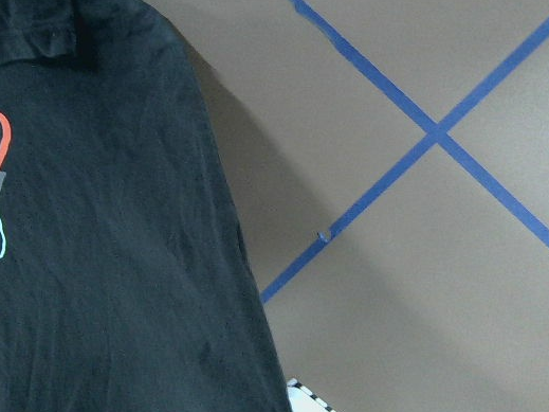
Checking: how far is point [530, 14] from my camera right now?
Roughly 343 mm
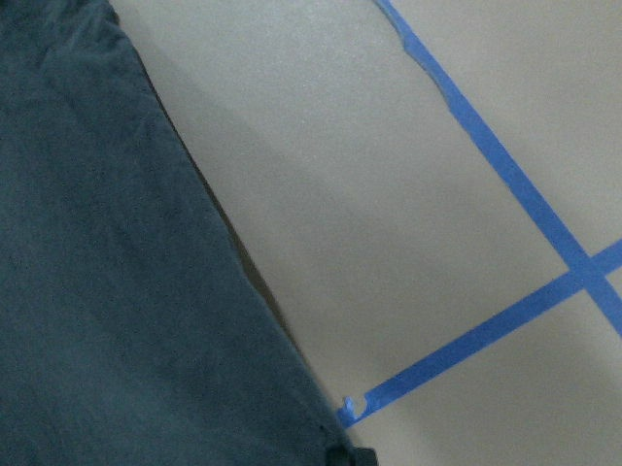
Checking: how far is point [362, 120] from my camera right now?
Roughly 238 mm
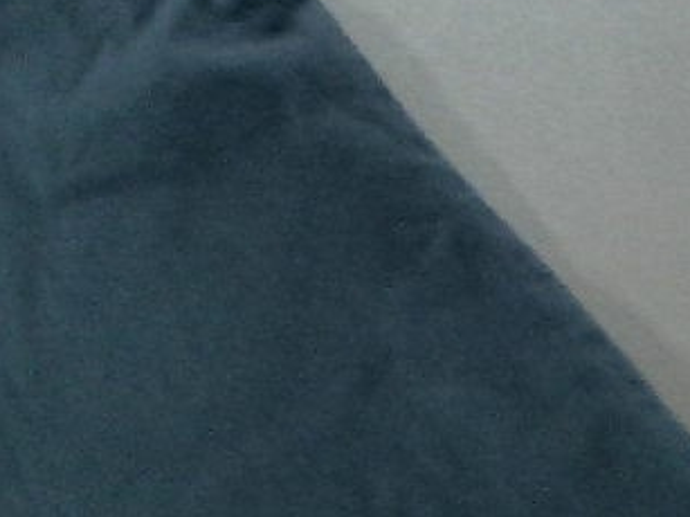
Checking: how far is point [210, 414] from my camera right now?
Roughly 258 mm
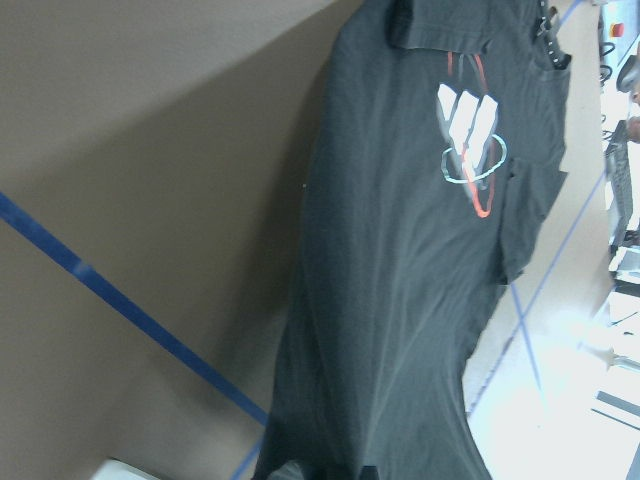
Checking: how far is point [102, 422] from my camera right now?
Roughly 312 mm
